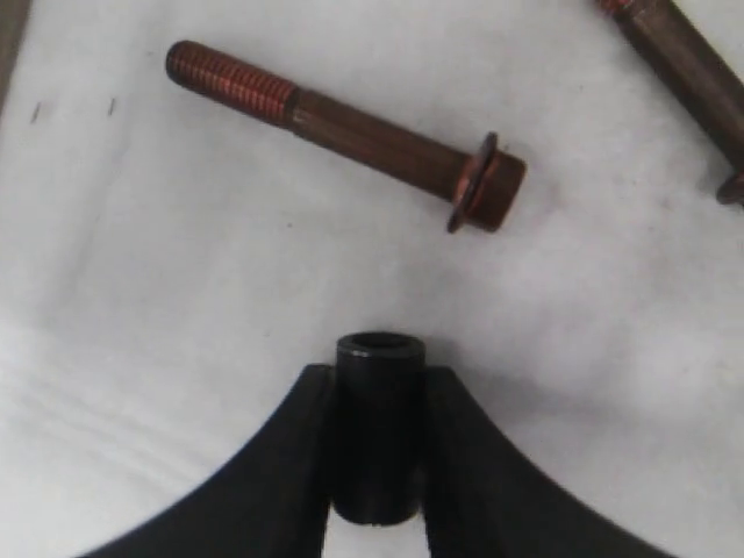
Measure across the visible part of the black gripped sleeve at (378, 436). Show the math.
Physical size ~ 3.6 cm
Edge pixels: (376, 526), (381, 332)
Size in the image = sqrt((381 - 376)**2 + (526 - 332)**2) = 194 px
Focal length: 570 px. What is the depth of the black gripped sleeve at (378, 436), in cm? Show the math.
Distance = focal length * physical size / size in the image = 570 * 3.6 / 194 = 10.6 cm
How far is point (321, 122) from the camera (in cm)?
11.0
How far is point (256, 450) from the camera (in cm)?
8.2
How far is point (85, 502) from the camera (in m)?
0.132
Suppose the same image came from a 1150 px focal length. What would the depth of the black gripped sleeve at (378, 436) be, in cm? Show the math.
Distance = focal length * physical size / size in the image = 1150 * 3.6 / 194 = 21.3 cm
